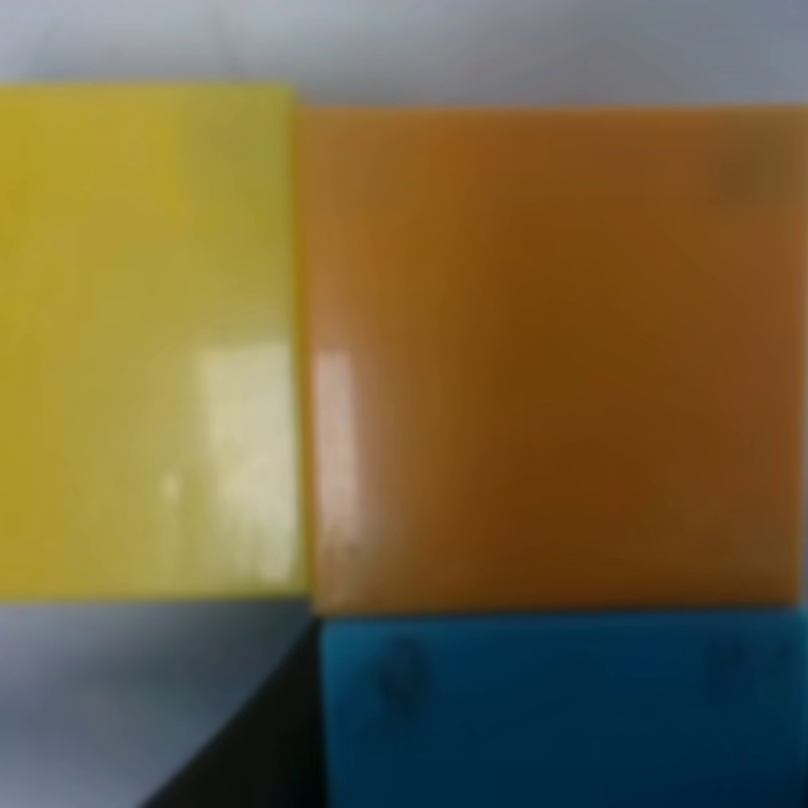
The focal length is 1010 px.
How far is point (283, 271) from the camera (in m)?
0.091
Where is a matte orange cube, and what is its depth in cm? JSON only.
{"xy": [554, 354], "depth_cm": 8.8}
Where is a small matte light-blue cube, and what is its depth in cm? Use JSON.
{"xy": [566, 704], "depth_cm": 9.1}
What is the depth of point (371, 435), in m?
0.090
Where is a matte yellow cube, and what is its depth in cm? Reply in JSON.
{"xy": [127, 337], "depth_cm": 9.2}
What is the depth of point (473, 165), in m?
0.086
